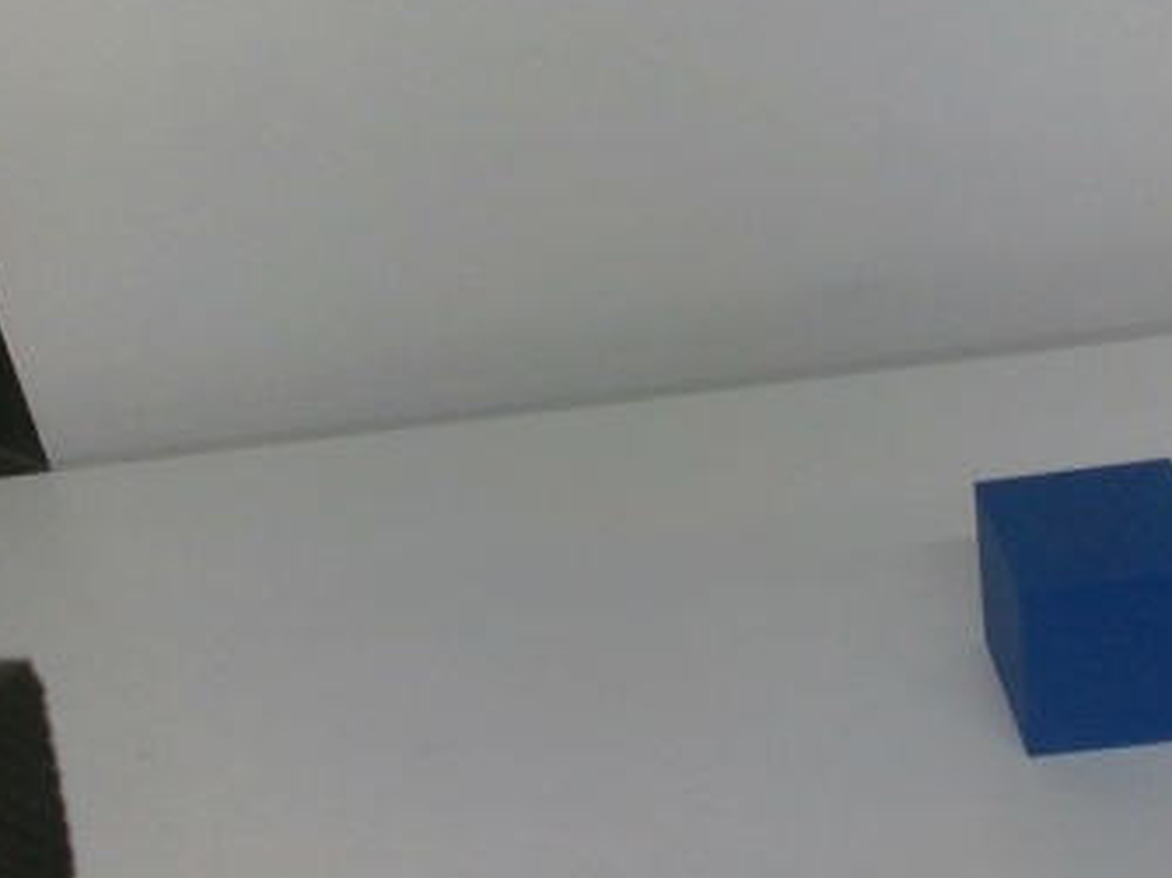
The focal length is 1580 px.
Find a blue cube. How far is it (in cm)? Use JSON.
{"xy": [1107, 564], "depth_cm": 37.1}
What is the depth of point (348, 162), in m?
0.608
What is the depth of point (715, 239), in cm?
62.0
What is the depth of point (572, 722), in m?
0.430
